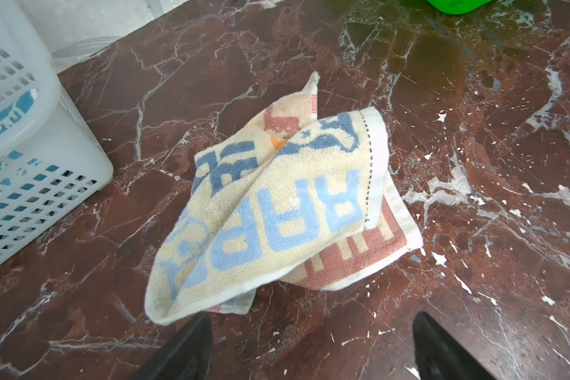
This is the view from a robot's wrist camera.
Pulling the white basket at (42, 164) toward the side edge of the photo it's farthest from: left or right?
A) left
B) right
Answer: B)
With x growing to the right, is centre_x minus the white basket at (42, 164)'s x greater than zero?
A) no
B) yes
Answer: B)
